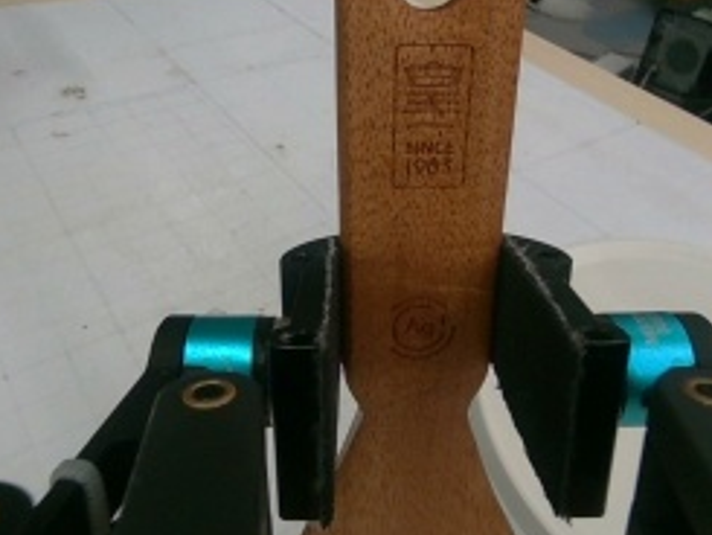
the spot at (132, 251)-the spot at (277, 414) closer to camera: The spot at (277, 414).
Euclidean distance the spot at (277, 414) to the spatula at (422, 138): 41 mm.
the spot at (585, 257) depth beyond the spot at (396, 487): 218 mm.
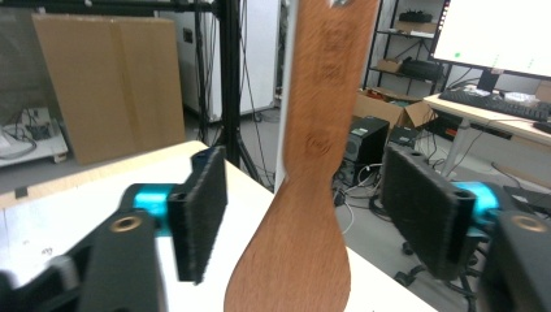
the wooden spatula at (306, 195)-the spot at (203, 46) closer to camera: The wooden spatula at (306, 195).
Euclidean distance the spot at (438, 51) to the wooden spatula at (306, 195): 1719 mm.
the spot at (438, 51) depth beyond the spot at (313, 238): 1372 mm.
